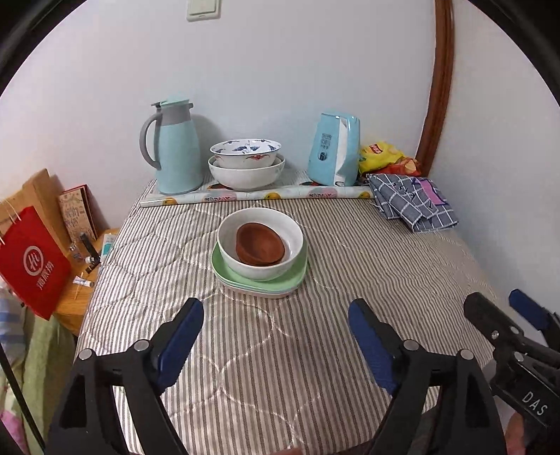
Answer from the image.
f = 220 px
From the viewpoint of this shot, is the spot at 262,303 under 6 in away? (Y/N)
N

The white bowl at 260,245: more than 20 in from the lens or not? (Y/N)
N

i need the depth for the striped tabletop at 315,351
9.7 in or so.

